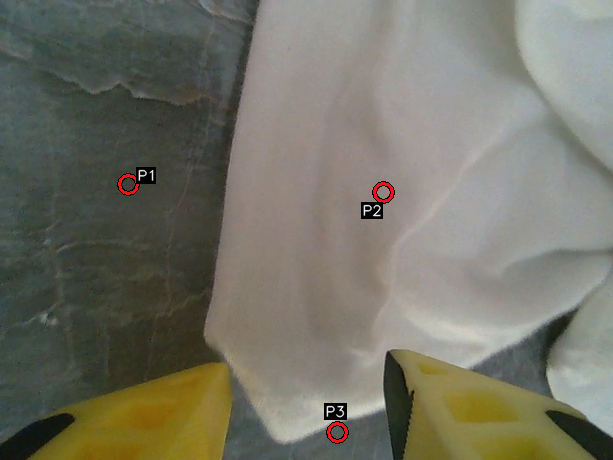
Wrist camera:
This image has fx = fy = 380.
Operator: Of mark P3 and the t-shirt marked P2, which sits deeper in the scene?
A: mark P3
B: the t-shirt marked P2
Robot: A
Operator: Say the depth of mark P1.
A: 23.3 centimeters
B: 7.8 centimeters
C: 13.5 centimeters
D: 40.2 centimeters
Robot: B
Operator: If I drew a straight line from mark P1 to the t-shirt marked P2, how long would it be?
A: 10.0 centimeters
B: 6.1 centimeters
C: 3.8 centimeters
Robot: B
